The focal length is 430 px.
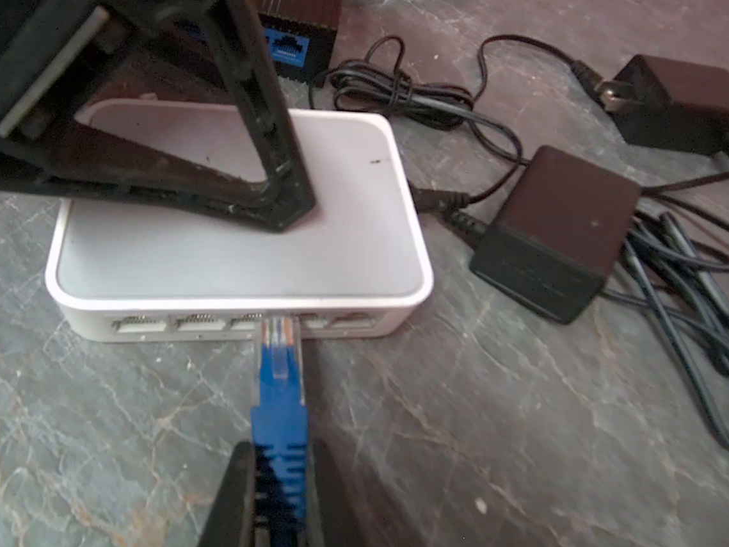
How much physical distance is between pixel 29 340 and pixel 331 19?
153 millimetres

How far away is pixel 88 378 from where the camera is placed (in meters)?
0.108

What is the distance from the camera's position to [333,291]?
11.8cm

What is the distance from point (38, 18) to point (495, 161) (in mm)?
182

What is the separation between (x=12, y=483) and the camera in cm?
9.3

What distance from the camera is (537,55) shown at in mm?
255

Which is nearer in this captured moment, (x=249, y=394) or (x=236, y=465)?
(x=236, y=465)

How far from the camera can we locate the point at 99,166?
0.264 ft

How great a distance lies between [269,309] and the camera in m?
0.110

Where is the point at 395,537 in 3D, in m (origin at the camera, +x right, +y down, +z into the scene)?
(0.006, 0.062, 0.121)

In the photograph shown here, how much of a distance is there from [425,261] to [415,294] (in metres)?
0.011

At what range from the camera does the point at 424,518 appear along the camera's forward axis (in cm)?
12.6

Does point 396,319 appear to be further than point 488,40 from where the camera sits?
No

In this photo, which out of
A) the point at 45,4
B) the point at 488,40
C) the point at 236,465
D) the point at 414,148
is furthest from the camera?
the point at 488,40

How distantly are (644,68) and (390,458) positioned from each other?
21.2 cm

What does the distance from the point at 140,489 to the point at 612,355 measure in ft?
0.508

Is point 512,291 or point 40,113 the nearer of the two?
point 40,113

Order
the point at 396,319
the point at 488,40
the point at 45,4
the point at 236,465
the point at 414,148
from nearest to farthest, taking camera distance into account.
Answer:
the point at 45,4
the point at 236,465
the point at 396,319
the point at 414,148
the point at 488,40

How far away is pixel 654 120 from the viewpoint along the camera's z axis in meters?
0.226

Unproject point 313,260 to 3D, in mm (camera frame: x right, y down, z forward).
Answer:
(-15, -4, 120)

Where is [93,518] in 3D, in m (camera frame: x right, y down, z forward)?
(-0.064, 0.054, 0.097)

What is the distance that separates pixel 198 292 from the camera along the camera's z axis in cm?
10.5
